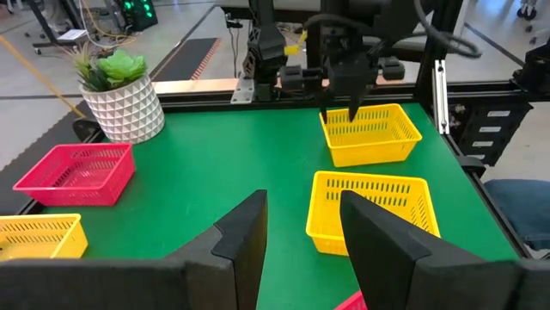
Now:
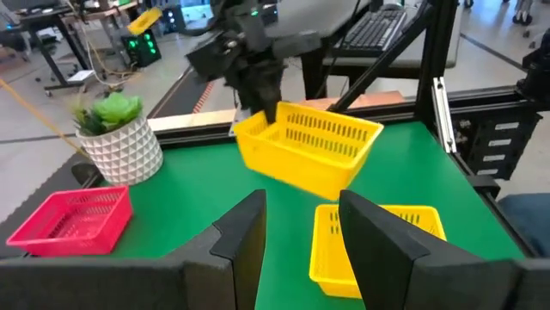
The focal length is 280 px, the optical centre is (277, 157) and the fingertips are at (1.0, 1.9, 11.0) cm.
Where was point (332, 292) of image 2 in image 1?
[324, 249]
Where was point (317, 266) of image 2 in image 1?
[313, 223]
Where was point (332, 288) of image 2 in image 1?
[324, 245]
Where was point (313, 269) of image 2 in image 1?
[309, 226]
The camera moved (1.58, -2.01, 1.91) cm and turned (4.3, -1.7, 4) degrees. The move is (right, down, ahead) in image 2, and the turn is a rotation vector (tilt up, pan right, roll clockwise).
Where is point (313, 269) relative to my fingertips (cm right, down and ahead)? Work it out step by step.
Same point in image 1: (309, 226)
Lens distortion: small
Without the rotation = (309, 226) rotated by (-4.3, 1.7, -4) degrees = (324, 246)
Disparity in y = 246 - 269 = -23 px
Pixels from centre = 246 - 157 = 89 px
Depth = (focal length * move down - pixels from centre * move ahead) / disparity = (280 * (-2.01) - 89 * 1.91) / (-23) = (-562.8 - 169.99) / (-23) = -732.79 / (-23) = 31.9 cm
Right of the camera = (x - centre x) * depth / focal length = (313 - 277) * 31.9 / 280 = 4.1 cm
Down from the camera = (y - centre y) * depth / focal length = (269 - 157) * 31.9 / 280 = 12.8 cm
Offset = (right, down, depth) - fingertips = (4.1, 12.8, 31.9) - (1.0, 1.9, 11.0) = (3.1, 10.9, 20.9) cm
Is that point where the fingertips would close? no
